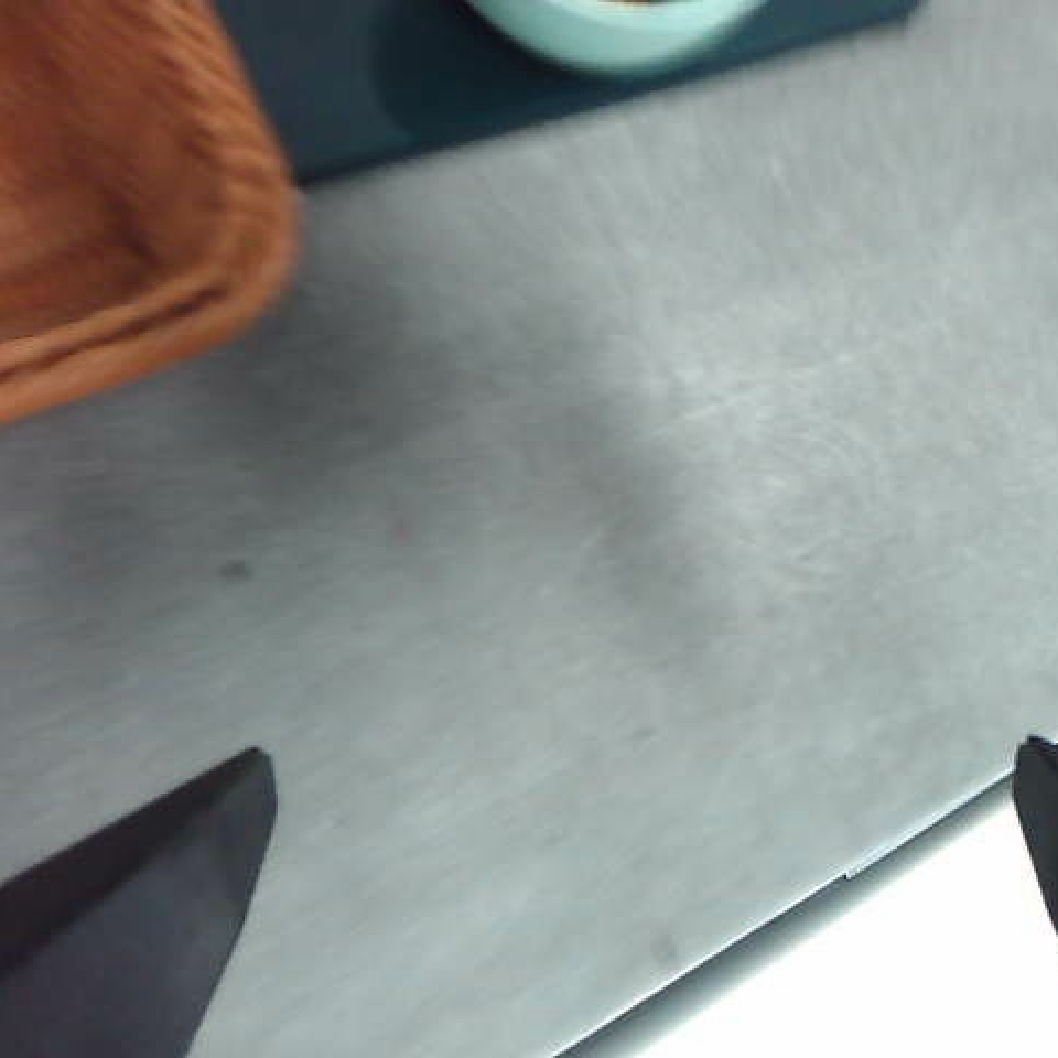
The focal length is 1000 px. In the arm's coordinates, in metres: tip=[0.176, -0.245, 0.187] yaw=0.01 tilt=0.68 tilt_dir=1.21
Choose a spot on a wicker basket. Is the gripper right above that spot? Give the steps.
Wicker basket: at (111, 199)
Going straight down, the gripper lands at: (488, 794)
Error right in the image ≈ -0.109 m
Error up in the image ≈ 0.155 m
Image right, in the arm's axes = (cos(yaw), sin(yaw)) = (cos(0.01), sin(0.01)) = (1.000, 0.010)
Image up, in the arm's axes = (-sin(yaw), cos(yaw)) = (-0.010, 1.000)
Move = error right × image right + error up × image up = -0.109 × (1.000, 0.010) + 0.155 × (-0.010, 1.000) = (-0.111, 0.154) m
New position = tip + move = (0.176, -0.245) + (-0.111, 0.154) = (0.065, -0.091) m
Length of the move = √((-0.111)² + 0.154²) = 0.190 m
Lined up (within 0.02 m)? 0.190 ≥ 0.02, so no
